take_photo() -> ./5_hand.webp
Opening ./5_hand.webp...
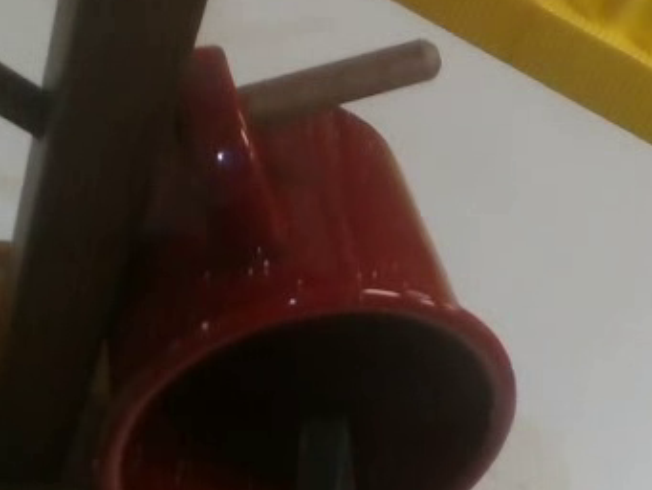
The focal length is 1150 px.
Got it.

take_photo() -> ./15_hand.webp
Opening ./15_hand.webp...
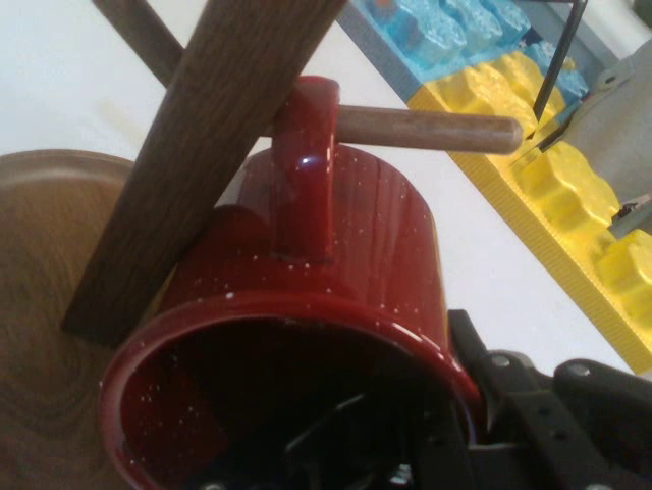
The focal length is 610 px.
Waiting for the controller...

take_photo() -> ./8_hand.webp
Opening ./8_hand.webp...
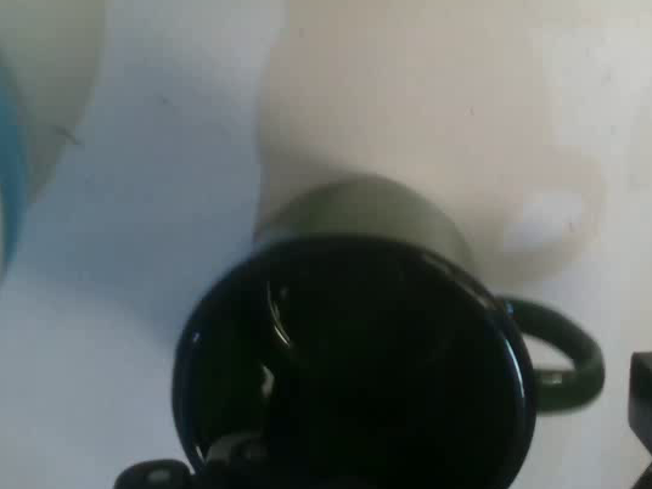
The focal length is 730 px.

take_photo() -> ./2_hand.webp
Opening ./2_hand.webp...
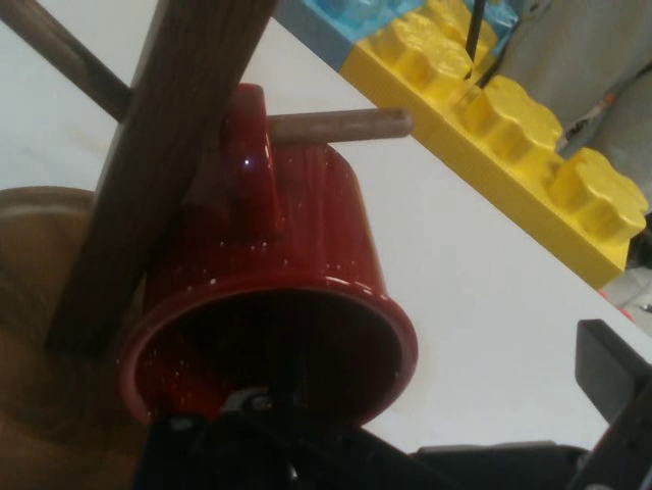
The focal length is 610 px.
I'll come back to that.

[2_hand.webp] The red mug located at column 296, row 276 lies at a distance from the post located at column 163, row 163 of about 5.2 cm.
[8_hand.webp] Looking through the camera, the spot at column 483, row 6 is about 22.9 cm away.
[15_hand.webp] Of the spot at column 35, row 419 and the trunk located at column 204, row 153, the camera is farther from the spot at column 35, row 419.
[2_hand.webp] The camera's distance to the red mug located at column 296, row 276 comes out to 18.2 cm.
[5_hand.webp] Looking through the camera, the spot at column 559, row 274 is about 48.9 cm away.
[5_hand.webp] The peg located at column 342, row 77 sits 25.2 cm from the camera.
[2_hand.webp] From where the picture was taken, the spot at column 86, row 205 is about 30.8 cm away.
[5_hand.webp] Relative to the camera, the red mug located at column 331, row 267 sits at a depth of 25.4 cm.
